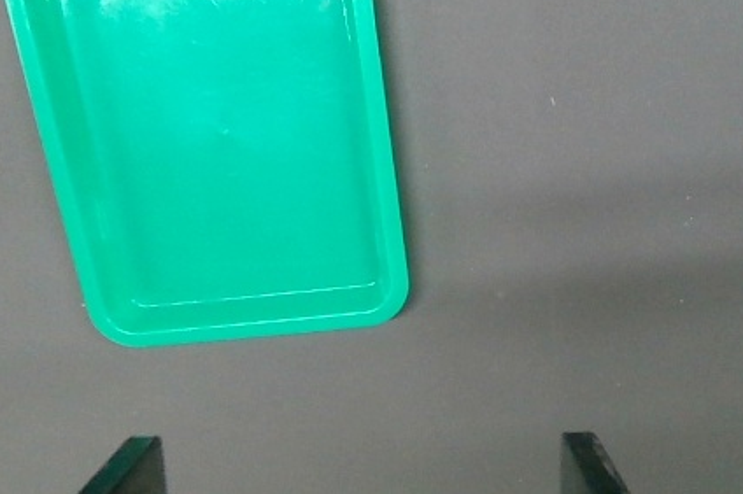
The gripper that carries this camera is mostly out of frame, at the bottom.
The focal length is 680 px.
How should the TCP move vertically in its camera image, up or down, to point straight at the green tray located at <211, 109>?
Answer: Up, in the camera frame.
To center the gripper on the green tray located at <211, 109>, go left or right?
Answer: It's left for the green tray located at <211, 109>.
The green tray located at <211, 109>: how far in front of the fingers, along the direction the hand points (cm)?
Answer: 38 centimetres in the pointing direction.
